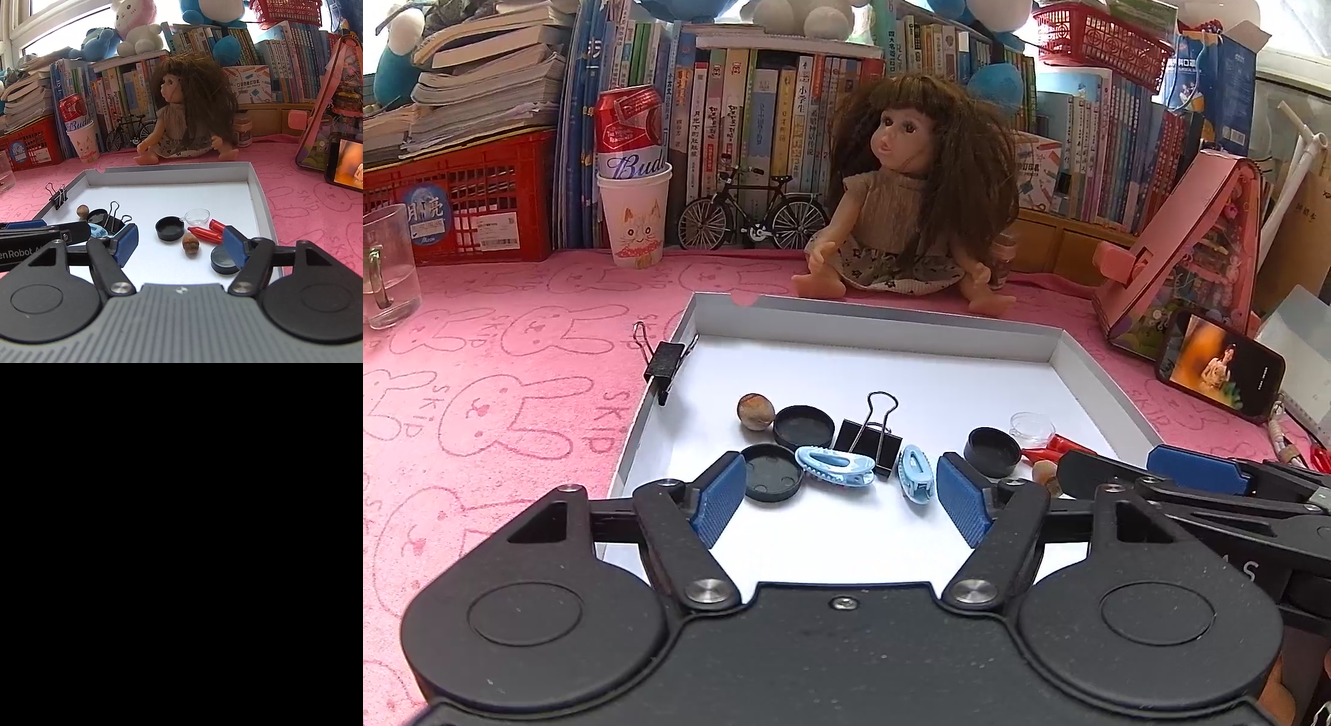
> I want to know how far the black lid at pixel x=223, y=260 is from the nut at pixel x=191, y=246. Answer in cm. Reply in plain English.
About 3.8 centimetres, straight-line.
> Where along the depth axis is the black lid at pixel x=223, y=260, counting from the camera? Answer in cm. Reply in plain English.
Roughly 18.5 centimetres.
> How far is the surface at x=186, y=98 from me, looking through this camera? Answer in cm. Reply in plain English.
Somewhere near 38.1 centimetres.
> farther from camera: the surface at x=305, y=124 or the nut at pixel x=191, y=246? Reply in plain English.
The surface at x=305, y=124 is deeper.
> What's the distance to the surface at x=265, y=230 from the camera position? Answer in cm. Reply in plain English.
It's roughly 20.1 centimetres from the lens.
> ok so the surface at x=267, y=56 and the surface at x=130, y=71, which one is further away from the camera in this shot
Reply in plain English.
Farther: the surface at x=130, y=71
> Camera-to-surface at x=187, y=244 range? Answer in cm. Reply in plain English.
That's 20.7 centimetres.
